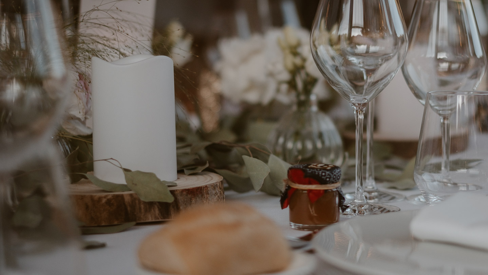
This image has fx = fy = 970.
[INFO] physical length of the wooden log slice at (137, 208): 0.137 meters.
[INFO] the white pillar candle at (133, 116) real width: 0.076 meters.
